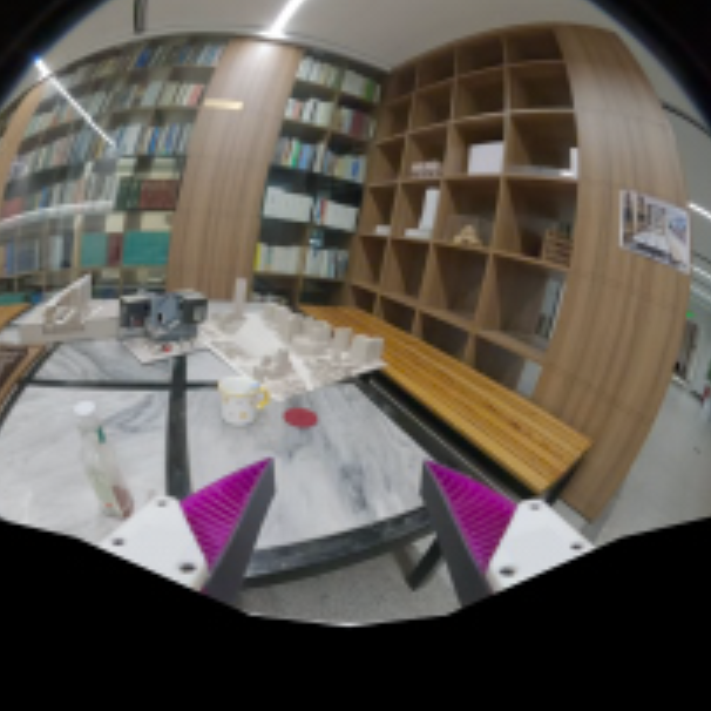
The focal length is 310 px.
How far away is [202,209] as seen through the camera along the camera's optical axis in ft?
6.884

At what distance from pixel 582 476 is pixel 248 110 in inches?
137.33

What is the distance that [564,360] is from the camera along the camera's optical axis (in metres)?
1.237

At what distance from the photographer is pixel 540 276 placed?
6.106 feet

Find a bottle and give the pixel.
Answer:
[100,469]

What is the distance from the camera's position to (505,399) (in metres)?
1.350

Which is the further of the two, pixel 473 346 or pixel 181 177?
pixel 181 177

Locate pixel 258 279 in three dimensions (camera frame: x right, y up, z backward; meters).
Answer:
(-0.978, 0.764, -2.947)

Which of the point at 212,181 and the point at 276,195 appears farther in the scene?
the point at 276,195

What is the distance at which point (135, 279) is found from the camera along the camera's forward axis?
7.764 feet

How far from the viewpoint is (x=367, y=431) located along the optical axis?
789 mm

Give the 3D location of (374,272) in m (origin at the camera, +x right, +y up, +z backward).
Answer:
(0.202, 0.853, -3.102)

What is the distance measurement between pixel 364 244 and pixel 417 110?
145.7cm

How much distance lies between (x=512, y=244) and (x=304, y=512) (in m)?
1.845

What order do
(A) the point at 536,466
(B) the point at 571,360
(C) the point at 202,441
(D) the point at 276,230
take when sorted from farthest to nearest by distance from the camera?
(D) the point at 276,230 → (B) the point at 571,360 → (A) the point at 536,466 → (C) the point at 202,441

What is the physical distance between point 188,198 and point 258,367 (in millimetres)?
1992

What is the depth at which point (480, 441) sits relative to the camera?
968 millimetres

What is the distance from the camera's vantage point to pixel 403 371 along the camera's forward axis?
1.464 metres
